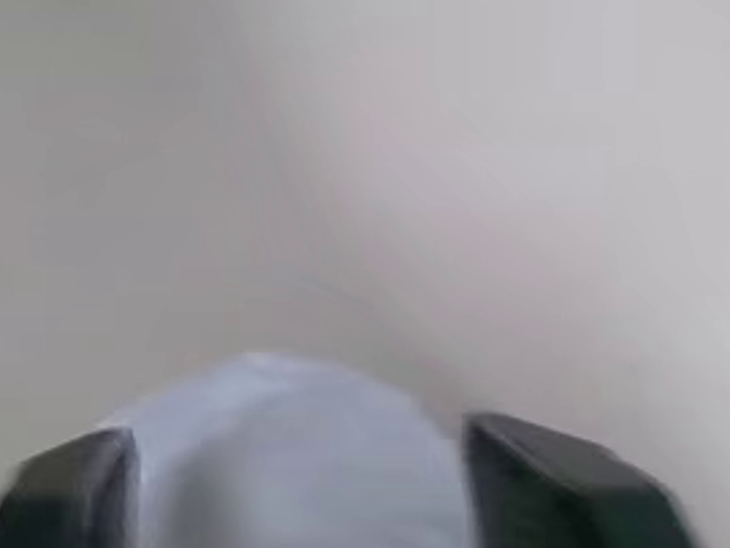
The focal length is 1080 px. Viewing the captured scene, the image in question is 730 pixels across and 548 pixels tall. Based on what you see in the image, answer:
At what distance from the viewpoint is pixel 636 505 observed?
0.247ft

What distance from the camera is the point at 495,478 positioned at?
9.1 cm

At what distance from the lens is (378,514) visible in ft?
0.347

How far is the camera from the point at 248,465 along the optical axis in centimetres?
11.0

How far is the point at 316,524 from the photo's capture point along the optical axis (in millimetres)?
104

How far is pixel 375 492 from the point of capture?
0.353 ft

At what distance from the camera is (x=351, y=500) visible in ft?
0.349

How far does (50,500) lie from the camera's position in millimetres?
72
